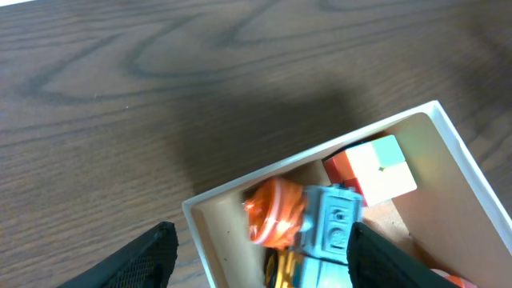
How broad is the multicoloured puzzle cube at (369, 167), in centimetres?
5.5 centimetres

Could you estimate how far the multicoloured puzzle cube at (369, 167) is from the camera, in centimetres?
21.4 centimetres

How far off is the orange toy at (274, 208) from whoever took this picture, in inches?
7.3 inches

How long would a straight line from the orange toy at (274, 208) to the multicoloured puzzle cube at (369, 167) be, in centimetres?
8.9 centimetres

